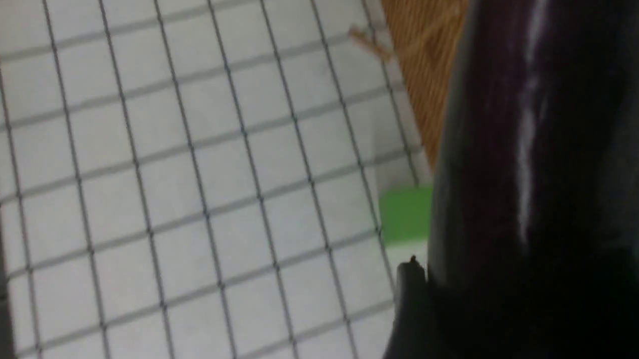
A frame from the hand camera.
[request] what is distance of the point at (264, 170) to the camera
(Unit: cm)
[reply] 35.3
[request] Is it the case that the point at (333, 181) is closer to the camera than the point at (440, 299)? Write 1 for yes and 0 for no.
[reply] 0
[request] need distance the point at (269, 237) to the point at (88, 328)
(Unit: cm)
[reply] 13.5
